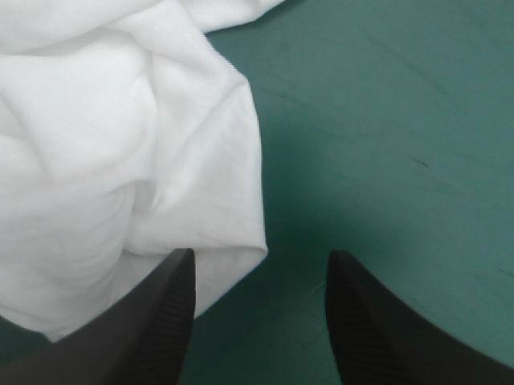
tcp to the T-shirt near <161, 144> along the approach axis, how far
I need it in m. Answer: About 0.031 m.
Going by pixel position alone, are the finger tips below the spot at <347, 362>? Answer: No.
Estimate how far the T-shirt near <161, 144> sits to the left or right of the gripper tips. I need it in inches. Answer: 1.4 in to the left.
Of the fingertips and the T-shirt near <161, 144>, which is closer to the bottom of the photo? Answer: The fingertips.
